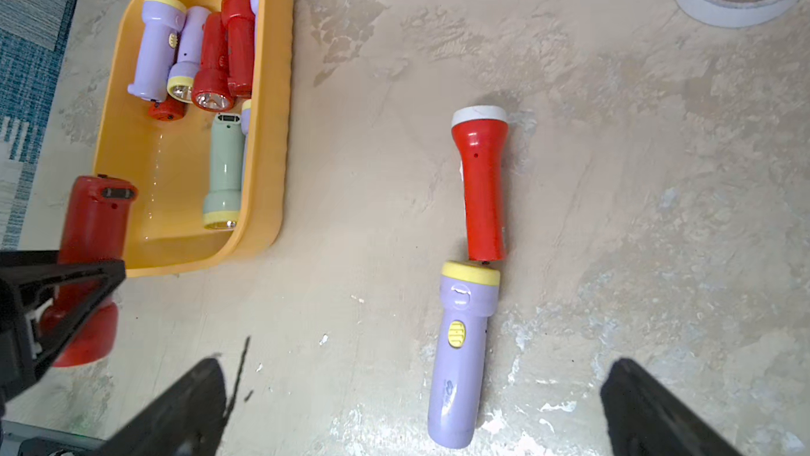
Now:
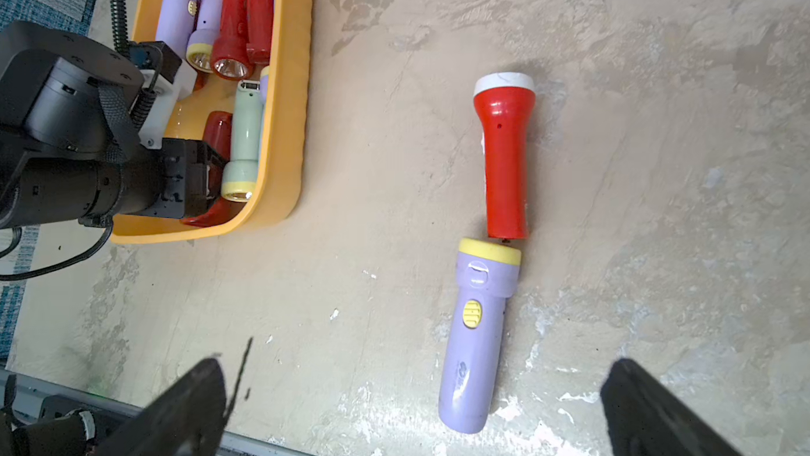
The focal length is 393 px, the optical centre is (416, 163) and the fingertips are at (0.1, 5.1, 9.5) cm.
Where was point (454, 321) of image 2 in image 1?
[439, 341]
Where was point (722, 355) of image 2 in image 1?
[683, 360]
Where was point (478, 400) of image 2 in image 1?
[464, 416]
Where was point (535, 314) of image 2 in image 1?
[515, 330]
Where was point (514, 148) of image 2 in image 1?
[490, 176]
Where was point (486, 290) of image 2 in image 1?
[468, 310]
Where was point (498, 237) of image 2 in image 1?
[479, 260]
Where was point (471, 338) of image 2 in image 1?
[457, 356]
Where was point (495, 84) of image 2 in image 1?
[471, 117]
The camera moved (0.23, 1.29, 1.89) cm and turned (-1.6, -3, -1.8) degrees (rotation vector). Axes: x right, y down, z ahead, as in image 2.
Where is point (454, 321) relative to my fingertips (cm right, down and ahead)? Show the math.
Match in image 1: (439, 341)
Lens distortion: small, but non-square pixels can throw off triangulation
Estimated depth ≈ 28.4 cm
Right of the camera ≈ 2.7 cm
Down from the camera ≈ 10.6 cm
From the fingertips = (right, down, depth) − fingertips = (2.7, 10.6, 28.4) − (0.1, 5.1, 9.5) = (2.6, 5.5, 18.9) cm
Between the fingers? no
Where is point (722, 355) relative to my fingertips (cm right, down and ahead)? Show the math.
Match in image 1: (683, 360)
Lens distortion: small
Without the rotation = (683, 360) rotated by (1.6, 3, 1.8) degrees = (704, 362)
Parallax in x = 704 − 722 = -18 px
Pixels from centre = 704 − 416 = 288 px
Depth = (focal length × move right − pixels from centre × move ahead) / parallax = (393 × 0.23 − 288 × 1.89) / (-18) = (90.39 − 544.32) / (-18) = -453.93 / (-18) = 25.2 cm
Right of the camera ≈ 19.7 cm
Down from the camera ≈ 11.5 cm
From the fingertips = (right, down, depth) − fingertips = (19.7, 11.5, 25.2) − (0.1, 5.1, 9.5) = (19.6, 6.4, 15.7) cm
Between the fingers? no
